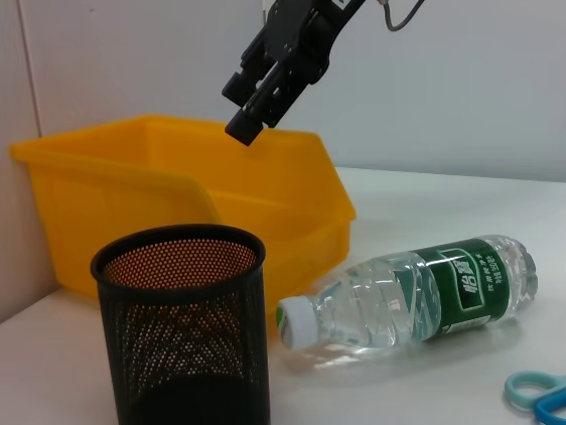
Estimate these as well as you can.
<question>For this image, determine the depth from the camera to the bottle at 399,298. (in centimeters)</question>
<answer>~39.0 centimeters</answer>
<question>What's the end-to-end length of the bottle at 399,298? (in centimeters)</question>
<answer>~17.9 centimeters</answer>
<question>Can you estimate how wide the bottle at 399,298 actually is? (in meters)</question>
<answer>~0.059 meters</answer>
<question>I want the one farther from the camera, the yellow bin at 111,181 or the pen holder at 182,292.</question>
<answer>the yellow bin</answer>
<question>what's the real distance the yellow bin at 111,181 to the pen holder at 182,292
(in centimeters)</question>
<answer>~17.8 centimeters</answer>
